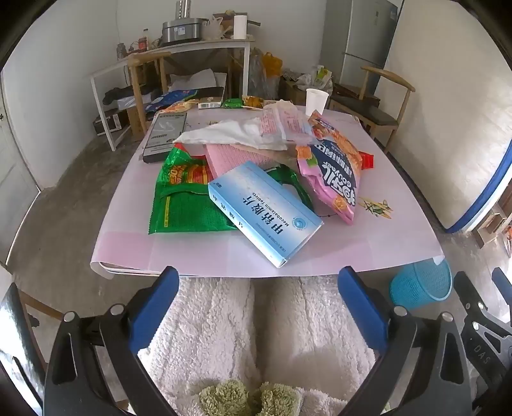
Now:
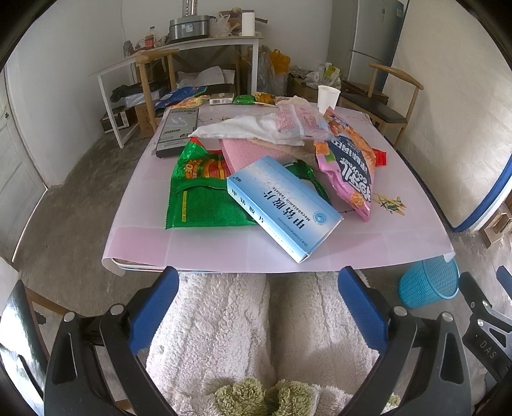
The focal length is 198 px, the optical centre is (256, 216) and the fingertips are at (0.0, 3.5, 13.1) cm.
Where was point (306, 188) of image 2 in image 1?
[287, 192]
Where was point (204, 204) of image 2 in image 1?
[186, 210]
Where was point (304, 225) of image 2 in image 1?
[282, 231]
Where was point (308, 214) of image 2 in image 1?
[287, 219]
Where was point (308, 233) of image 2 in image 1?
[287, 238]
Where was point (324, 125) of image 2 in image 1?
[308, 129]
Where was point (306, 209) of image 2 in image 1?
[285, 214]
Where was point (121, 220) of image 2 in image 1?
[109, 224]
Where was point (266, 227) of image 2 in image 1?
[246, 232]
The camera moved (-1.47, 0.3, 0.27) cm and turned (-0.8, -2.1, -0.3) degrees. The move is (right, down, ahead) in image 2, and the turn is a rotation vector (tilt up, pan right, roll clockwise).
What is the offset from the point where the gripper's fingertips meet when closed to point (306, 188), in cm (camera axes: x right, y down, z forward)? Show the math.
Same point in image 1: (287, 192)
Lens distortion: too large to triangulate
Depth ≈ 24.0 cm
Right of the camera ≈ 6.3 cm
Down from the camera ≈ -3.6 cm
From the fingertips = (right, down, depth) - fingertips = (6.3, -3.6, 24.0) - (0.0, 3.5, 13.1) = (6.3, -7.1, 10.9) cm
Between the fingers? no
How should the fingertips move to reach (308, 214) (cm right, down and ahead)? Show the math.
Same point in image 1: (287, 219)
Lens distortion: small
Without the rotation = (287, 219) rotated by (0.8, 2.1, 0.3) degrees = (294, 216)
Disparity in x = 294 - 308 = -14 px
Pixels from centre = 294 - 256 = 38 px
Depth = (focal length · move right - pixels from centre · move ahead) / disparity = (198 · (-1.47) - 38 · 0.27) / (-14) = (-291.06 - 10.26) / (-14) = -301.32 / (-14) = 21.5 cm
Right of the camera ≈ 5.8 cm
Down from the camera ≈ -0.2 cm
From the fingertips = (right, down, depth) - fingertips = (5.8, -0.2, 21.5) - (0.0, 3.5, 13.1) = (5.8, -3.7, 8.4) cm
Between the fingers? no
